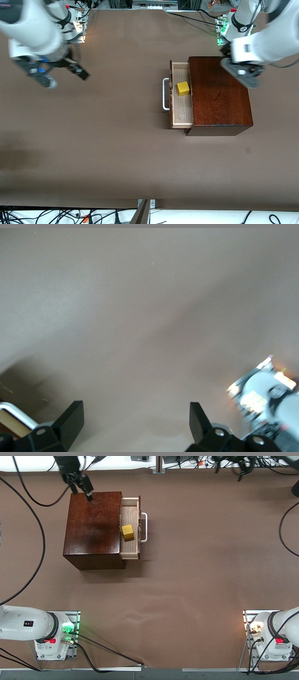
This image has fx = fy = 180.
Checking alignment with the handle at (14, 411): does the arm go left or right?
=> With the gripper as reference, the handle at (14, 411) sits to the left.
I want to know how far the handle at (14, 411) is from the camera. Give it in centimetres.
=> Measured from the camera, the handle at (14, 411) is 42.4 cm away.
